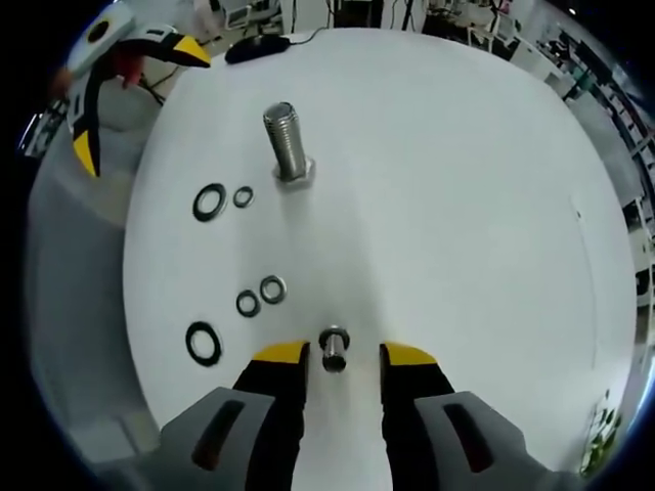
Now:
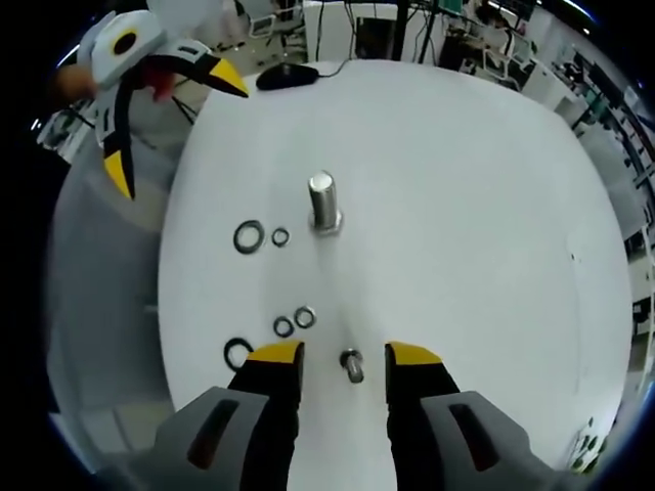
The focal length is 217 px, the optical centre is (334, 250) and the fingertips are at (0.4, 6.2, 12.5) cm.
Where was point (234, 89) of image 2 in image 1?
[197, 61]
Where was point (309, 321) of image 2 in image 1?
[277, 294]
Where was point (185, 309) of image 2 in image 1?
[148, 295]
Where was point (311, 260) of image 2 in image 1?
[278, 219]
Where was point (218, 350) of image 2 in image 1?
[181, 338]
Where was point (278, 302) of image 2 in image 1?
[243, 274]
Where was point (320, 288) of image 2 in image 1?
[290, 253]
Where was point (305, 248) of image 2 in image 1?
[271, 206]
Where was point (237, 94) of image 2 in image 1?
[201, 66]
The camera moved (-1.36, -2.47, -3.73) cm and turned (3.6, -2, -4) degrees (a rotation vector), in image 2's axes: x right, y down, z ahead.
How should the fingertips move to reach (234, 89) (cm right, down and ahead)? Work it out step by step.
Same point in image 1: (197, 61)
Lens distortion: too large to triangulate
Depth by eye: about 14.3 cm
Right of the camera: about -9.2 cm
Down from the camera: about -14.8 cm
Offset = (right, down, depth) - fingertips = (-9.2, -14.8, 14.3) - (0.4, 6.2, 12.5) = (-9.6, -21.0, 1.8) cm
If I closed now, would that point be between the fingertips? no
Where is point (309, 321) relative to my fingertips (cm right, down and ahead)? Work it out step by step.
Same point in image 1: (277, 294)
Lens distortion: small
With the camera's turn undone = (277, 294) rotated by (-3.6, 2, 4) degrees = (281, 304)
Shift in x = 281 - 309 = -28 px
Pixels from centre = 281 - 334 = -53 px
Depth = (focal length * move right - pixels from centre * move ahead) / shift = (217 * (-1.36) - (-53) * (-3.73)) / (-28) = (-295.12 - 197.69) / (-28) = -492.81 / (-28) = 17.6 cm
Right of the camera: about -2.2 cm
Down from the camera: about 6.0 cm
Offset = (right, down, depth) - fingertips = (-2.2, 6.0, 17.6) - (0.4, 6.2, 12.5) = (-2.6, -0.2, 5.1) cm
If I closed now, would that point be between the fingertips? no
